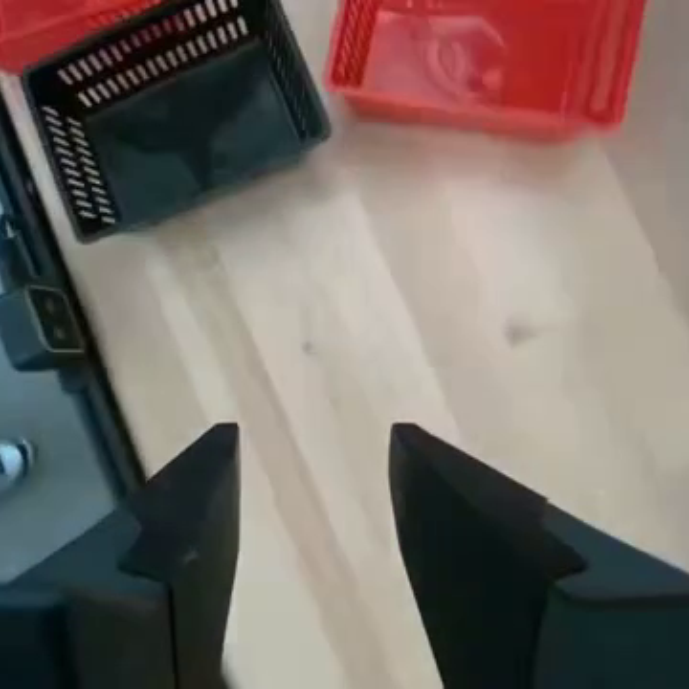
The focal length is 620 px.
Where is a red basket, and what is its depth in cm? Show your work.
Pixel: (500, 66)
Opposite edges: (328, 69), (632, 69)
Size in pixels = 632 - 328 = 304 px
Actual size ≈ 16.4 cm
Distance = focal length · actual size / size in pixels = 620 · 16.4 / 304 = 33.4 cm
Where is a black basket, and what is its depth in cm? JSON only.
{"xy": [177, 106], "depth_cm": 40.1}
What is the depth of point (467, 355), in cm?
36.8
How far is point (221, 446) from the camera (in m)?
0.092
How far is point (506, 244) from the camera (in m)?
0.366
